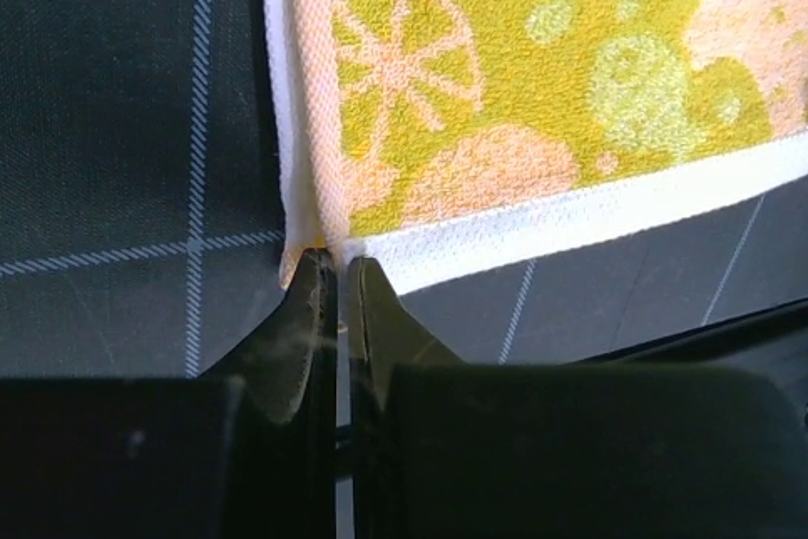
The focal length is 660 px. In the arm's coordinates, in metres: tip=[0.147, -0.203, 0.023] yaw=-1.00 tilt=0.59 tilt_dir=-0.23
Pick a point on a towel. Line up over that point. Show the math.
Towel: pixel (569, 14)
Going straight down, the gripper lands at: (325, 254)
Error right in the picture ≈ 0.063 m
Error up in the picture ≈ 0.051 m
Picture right, in the arm's axes = (cos(yaw), sin(yaw)) = (cos(-1.00), sin(-1.00)) = (0.540, -0.841)
Picture up, in the arm's axes = (-sin(yaw), cos(yaw)) = (0.841, 0.540)
Move = error right × picture right + error up × picture up = 0.063 × (0.540, -0.841) + 0.051 × (0.841, 0.540) = (0.077, -0.025) m
New position = tip + move = (0.147, -0.203) + (0.077, -0.025) = (0.224, -0.228) m
Distance to move = √(0.077² + (-0.025)²) = 0.081 m
Lined up before the move (within 0.02 m)? 0.081 ≥ 0.02, so no
